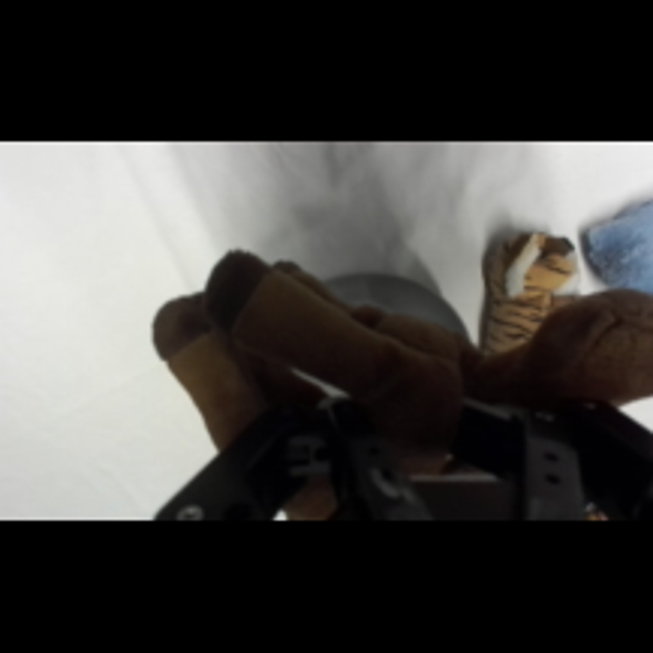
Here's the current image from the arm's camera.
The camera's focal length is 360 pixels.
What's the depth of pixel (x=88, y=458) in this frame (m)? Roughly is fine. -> Looks like 0.40 meters.
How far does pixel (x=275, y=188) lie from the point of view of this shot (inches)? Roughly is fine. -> Roughly 12 inches from the viewpoint.
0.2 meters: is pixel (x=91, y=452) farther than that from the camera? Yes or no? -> yes
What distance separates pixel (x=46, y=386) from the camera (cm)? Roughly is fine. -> Roughly 37 centimeters.
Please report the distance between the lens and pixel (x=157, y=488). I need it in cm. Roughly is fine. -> I'd say 41 centimeters.
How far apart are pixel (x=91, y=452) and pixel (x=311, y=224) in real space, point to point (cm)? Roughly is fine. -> Somewhere around 34 centimeters.
